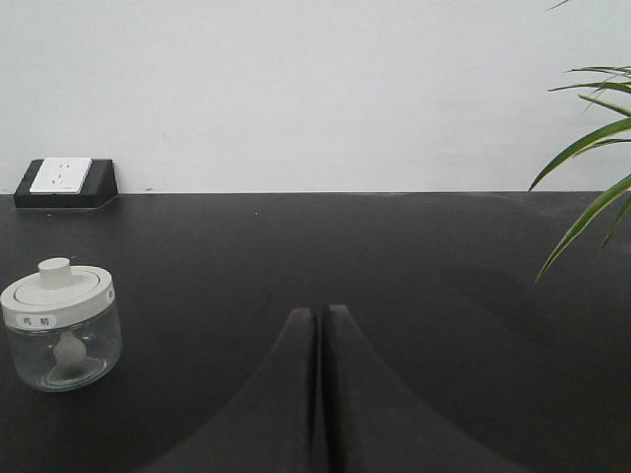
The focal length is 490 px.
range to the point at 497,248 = 26.3 inches
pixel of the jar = 60,325
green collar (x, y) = No green collar in view
